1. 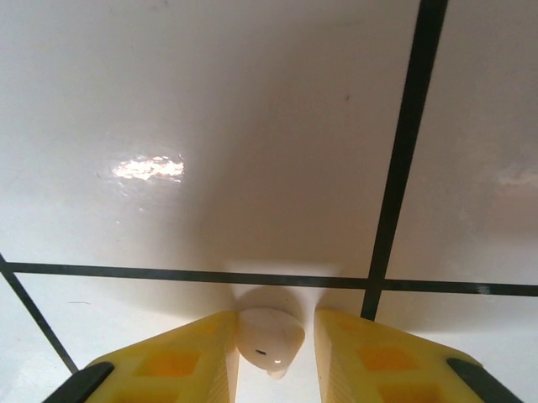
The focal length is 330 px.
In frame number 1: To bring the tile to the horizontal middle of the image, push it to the left.
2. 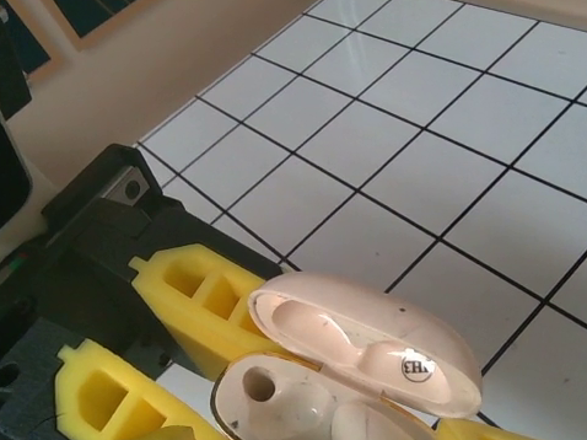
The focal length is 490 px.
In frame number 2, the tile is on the right.
